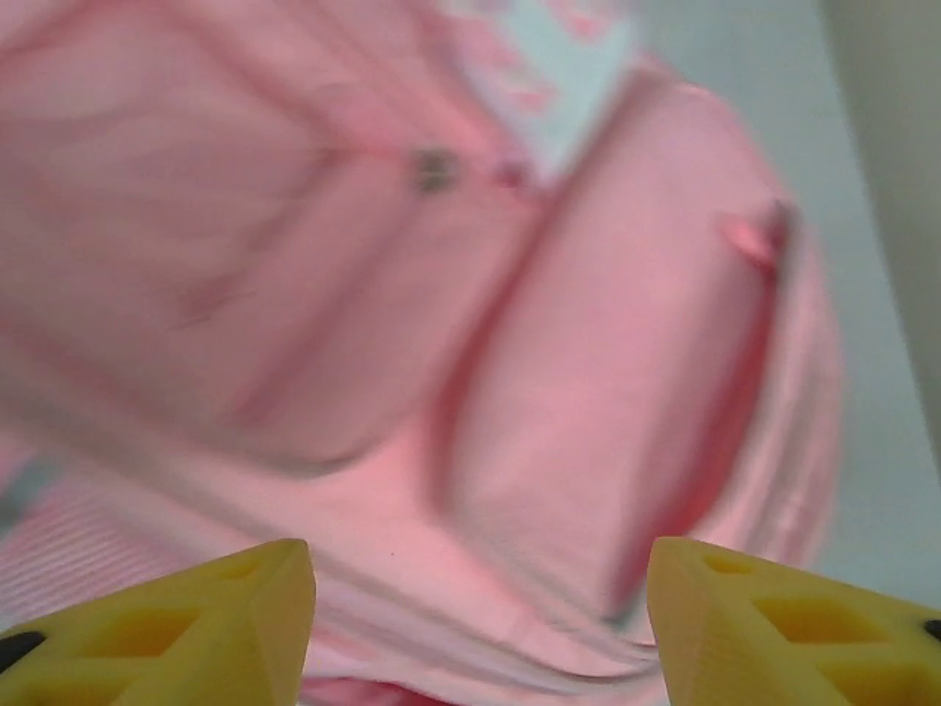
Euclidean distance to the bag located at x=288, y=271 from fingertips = 10.3 cm
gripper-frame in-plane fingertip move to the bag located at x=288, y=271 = 5.3 cm left and 2.2 cm up
